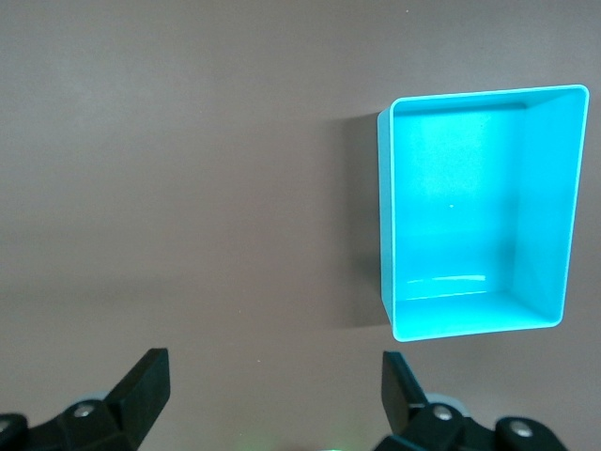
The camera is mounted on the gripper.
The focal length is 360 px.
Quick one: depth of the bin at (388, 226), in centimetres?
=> roughly 50.1 cm
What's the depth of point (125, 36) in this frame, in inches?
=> roughly 19.0 in
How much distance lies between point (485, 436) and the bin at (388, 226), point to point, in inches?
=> roughly 16.1 in
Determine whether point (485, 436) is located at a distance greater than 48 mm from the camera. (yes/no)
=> yes
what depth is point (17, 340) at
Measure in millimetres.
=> roughly 580 mm
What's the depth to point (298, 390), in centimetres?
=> roughly 62.6 cm
